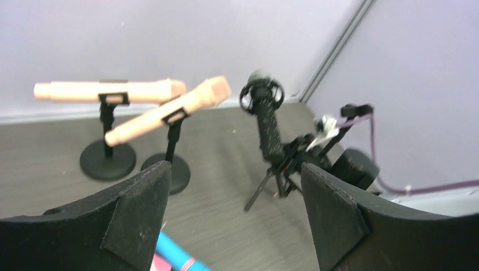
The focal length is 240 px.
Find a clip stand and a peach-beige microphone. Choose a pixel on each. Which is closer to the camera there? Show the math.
Clip stand: pixel (107, 162), depth ≈ 52.0 cm
Peach-beige microphone: pixel (212, 92), depth ≈ 40.6 cm
Compare the depths: 40.6 < 52.0
Closer: peach-beige microphone
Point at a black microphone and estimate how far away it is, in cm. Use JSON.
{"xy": [263, 104], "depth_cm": 49.1}
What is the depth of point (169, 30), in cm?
57.5
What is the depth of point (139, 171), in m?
0.551
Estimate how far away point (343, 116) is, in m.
0.635
